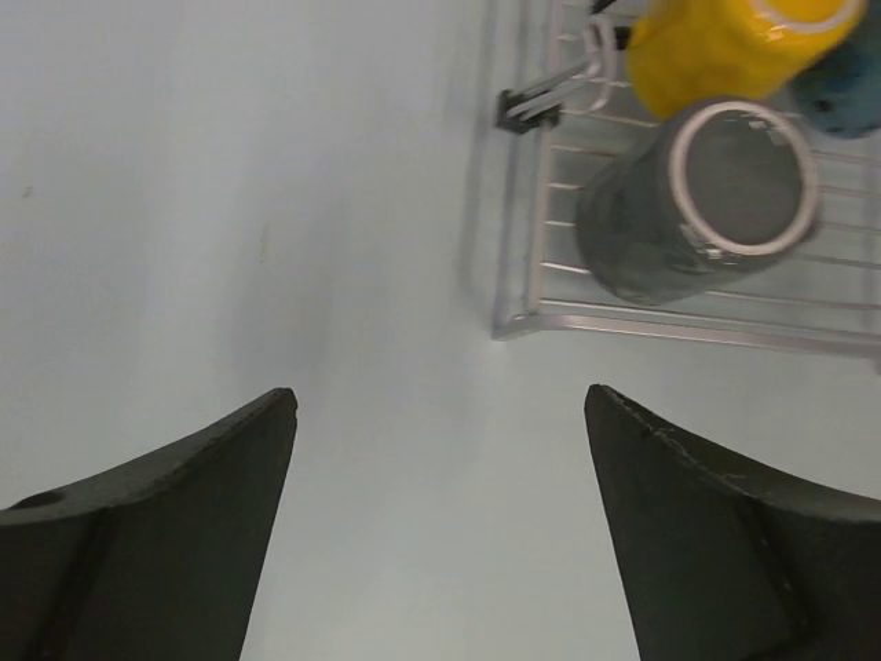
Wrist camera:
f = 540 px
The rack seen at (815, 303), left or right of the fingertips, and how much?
27.1 centimeters right, approximately.
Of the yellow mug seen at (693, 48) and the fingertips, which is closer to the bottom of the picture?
The fingertips are nearer the bottom of the picture than the yellow mug seen at (693, 48).
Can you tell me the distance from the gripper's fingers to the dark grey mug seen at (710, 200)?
16.6 centimeters from the fingertips.
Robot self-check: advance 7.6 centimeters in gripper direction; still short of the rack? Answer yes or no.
yes
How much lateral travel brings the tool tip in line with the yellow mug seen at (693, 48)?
Approximately 13.3 centimeters right.
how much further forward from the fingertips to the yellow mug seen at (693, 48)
21.1 centimeters in the pointing direction.
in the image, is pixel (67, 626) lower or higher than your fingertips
Pixel (67, 626) is lower in the image.
